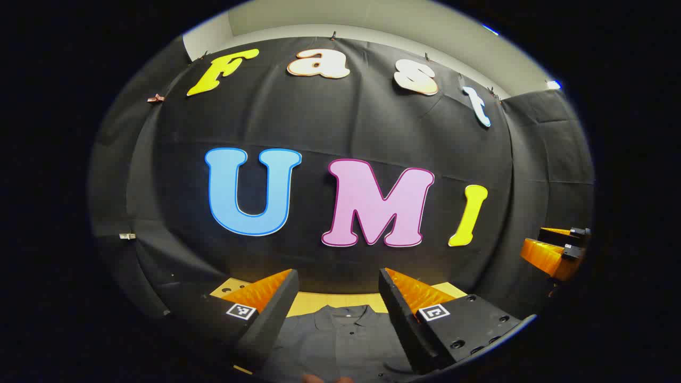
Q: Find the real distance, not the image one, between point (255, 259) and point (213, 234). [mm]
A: approx 197 millimetres
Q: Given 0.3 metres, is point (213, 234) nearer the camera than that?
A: No.
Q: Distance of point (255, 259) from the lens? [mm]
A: Roughly 541 millimetres.
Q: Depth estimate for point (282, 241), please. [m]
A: Estimated at 0.520 metres.
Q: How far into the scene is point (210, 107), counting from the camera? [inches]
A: Close to 16.6 inches.
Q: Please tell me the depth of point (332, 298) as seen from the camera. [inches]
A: I'd estimate 23.1 inches.
